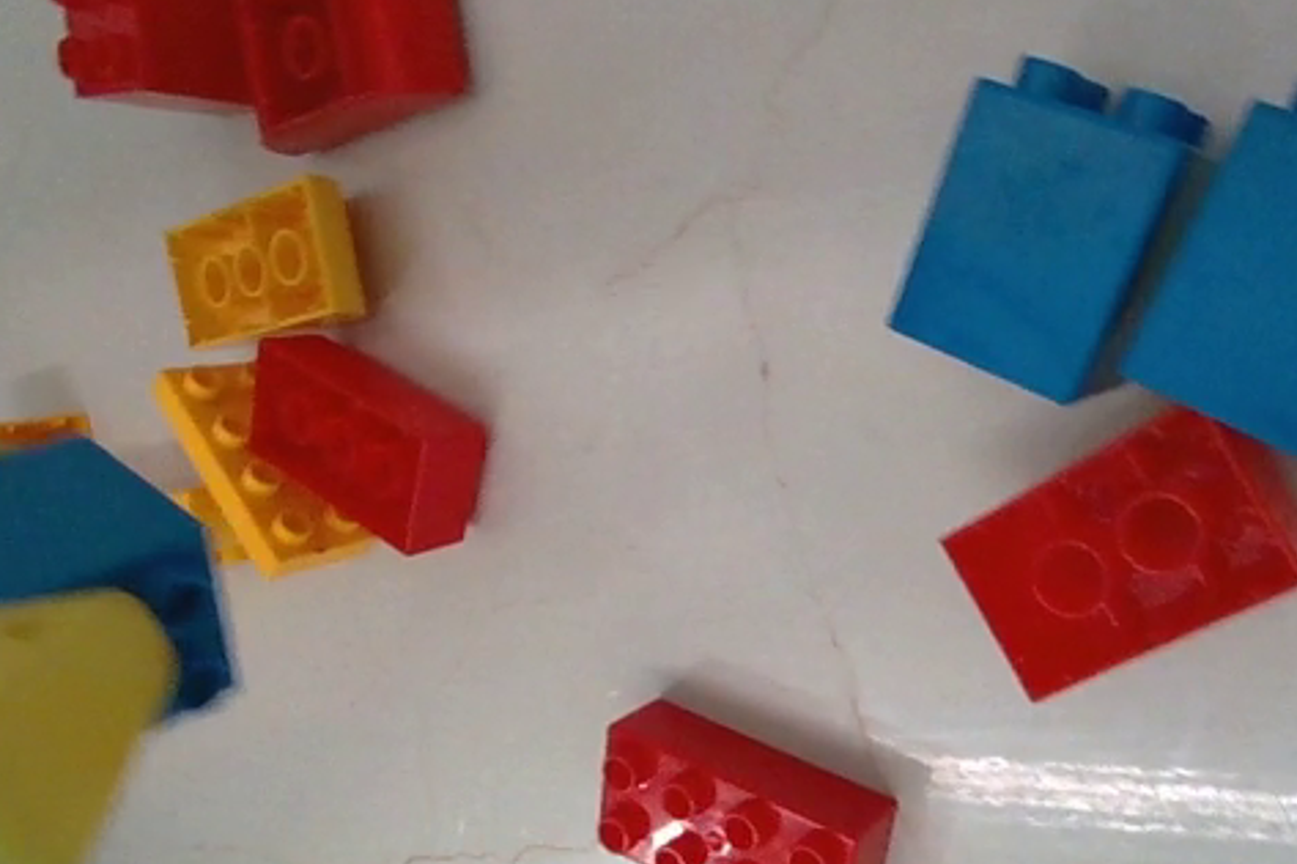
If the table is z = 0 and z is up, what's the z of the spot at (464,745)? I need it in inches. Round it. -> 0
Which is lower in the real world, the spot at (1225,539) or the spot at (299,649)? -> spot at (299,649)
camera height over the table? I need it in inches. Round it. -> 7
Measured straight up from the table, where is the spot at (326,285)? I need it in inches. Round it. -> 1
